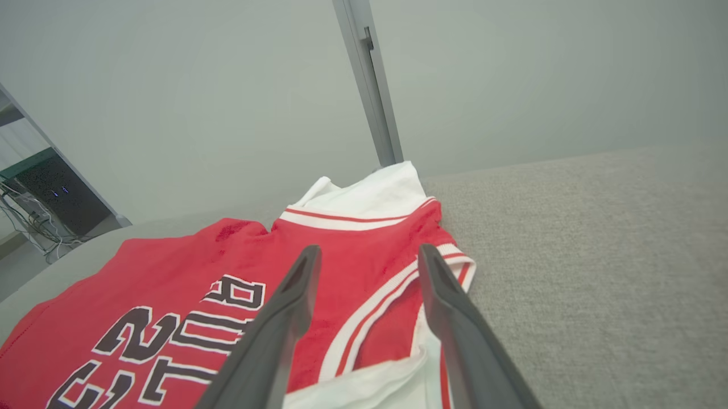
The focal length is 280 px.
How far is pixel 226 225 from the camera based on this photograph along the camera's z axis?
271 mm

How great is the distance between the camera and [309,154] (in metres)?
0.671

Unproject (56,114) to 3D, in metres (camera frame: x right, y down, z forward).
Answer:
(-0.889, -0.329, 0.773)

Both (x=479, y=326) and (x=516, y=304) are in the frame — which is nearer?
(x=479, y=326)

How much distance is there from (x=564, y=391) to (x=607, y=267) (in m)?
0.079

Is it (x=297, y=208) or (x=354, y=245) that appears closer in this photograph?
(x=354, y=245)

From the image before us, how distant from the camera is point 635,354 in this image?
11.5 cm

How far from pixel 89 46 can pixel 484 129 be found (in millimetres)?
905

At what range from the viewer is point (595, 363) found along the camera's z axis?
0.116 m

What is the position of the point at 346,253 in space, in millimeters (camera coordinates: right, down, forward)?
(-12, 20, 210)

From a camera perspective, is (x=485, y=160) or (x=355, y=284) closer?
(x=355, y=284)

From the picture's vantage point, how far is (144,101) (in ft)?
2.241

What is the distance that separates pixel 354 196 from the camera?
255 mm

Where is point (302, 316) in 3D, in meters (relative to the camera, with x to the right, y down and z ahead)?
(-0.018, 0.027, 0.084)

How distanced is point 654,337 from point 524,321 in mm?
52

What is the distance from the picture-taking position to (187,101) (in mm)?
656

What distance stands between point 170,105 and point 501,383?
0.856 metres

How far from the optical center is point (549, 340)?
0.129m

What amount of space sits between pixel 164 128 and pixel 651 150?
934 millimetres

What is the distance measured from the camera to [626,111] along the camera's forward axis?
45.0 centimetres

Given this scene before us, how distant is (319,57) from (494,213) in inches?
19.03

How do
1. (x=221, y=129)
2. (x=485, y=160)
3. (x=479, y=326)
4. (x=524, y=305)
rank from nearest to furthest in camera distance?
1. (x=479, y=326)
2. (x=524, y=305)
3. (x=485, y=160)
4. (x=221, y=129)

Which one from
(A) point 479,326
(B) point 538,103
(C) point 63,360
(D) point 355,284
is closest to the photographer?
(A) point 479,326
